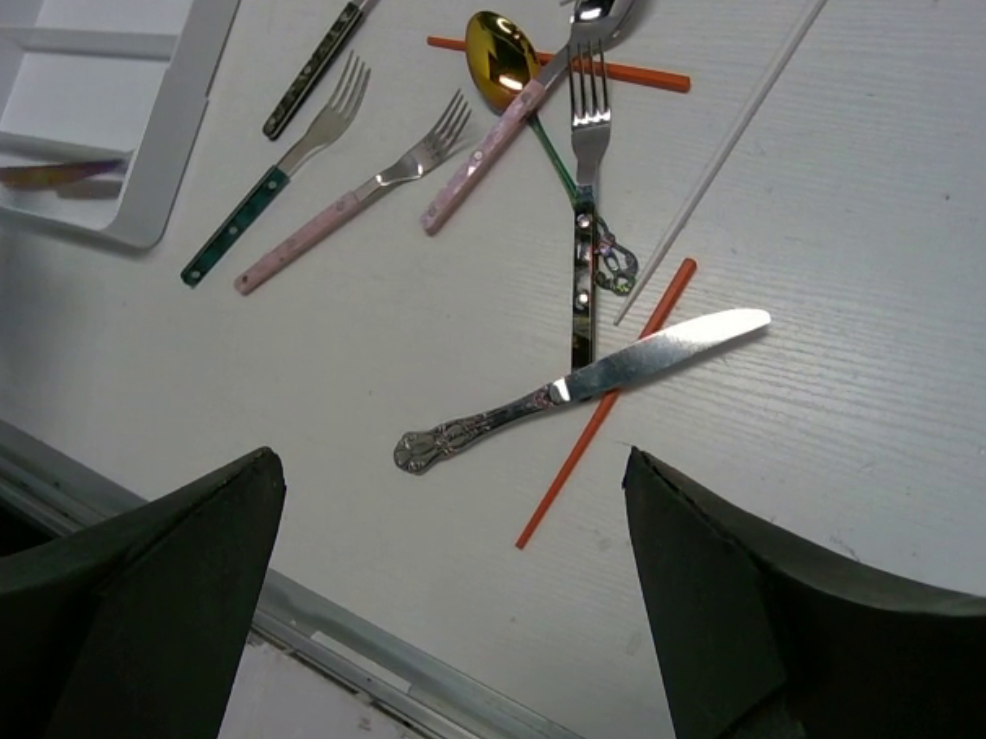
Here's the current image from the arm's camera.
In gripper-forward terms, how far away is the silver knife seen at column 666, row 349 from the tips?
15.5 centimetres forward.
Test item: indicate whether the silver knife seen at column 666, row 349 is located left or right of the gripper.
From what I can see, right.
